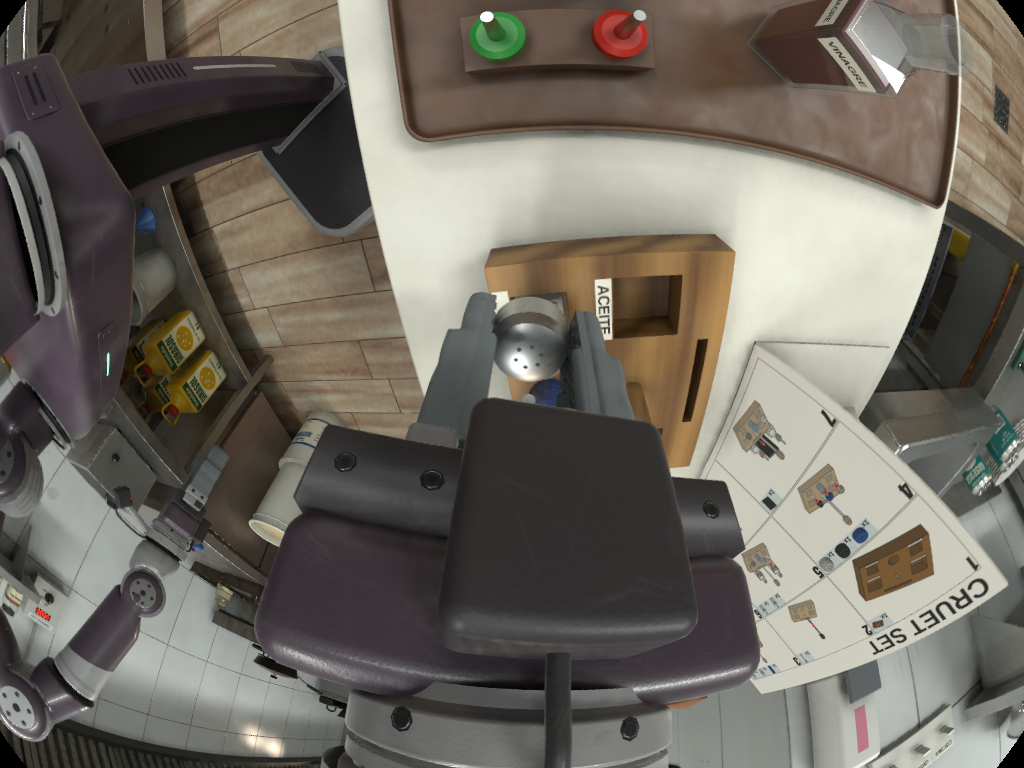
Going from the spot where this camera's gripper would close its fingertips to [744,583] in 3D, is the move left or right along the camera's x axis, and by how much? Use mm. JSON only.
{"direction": "right", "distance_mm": 40}

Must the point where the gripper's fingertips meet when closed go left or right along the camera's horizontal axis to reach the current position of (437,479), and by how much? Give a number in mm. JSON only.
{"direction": "left", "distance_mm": 22}

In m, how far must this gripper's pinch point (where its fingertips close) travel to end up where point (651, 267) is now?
0.099

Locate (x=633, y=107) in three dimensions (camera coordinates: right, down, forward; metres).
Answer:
(0.070, -0.159, 0.166)

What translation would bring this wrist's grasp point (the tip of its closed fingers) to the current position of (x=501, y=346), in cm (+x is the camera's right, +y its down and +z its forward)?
(-1.2, 0.9, -1.6)

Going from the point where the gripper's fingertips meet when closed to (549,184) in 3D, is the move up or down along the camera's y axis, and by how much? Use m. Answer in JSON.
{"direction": "up", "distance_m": 0.100}

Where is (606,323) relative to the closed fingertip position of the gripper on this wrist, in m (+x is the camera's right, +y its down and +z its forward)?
(0.053, -0.015, 0.074)

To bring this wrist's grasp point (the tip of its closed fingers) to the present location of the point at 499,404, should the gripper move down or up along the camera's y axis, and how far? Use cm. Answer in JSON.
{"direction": "down", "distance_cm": 2.6}

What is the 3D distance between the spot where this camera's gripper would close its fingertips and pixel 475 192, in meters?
0.117

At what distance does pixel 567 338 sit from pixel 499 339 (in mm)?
26

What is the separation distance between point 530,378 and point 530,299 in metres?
0.032

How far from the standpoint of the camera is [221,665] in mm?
1299

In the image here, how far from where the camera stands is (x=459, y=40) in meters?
0.145

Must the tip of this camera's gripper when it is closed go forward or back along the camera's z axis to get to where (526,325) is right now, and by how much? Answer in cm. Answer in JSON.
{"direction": "back", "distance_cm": 2.2}

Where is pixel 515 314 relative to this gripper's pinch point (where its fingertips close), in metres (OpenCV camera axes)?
(-0.006, -0.003, -0.019)

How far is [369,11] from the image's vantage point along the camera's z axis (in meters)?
0.131

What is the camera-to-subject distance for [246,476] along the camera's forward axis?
4.185ft

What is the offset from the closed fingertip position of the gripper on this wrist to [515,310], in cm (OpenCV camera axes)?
(-0.6, -0.5, -1.7)

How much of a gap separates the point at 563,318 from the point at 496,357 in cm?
3.1

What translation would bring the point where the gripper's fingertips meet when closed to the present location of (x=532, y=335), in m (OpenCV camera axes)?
(0.000, 0.005, -0.021)
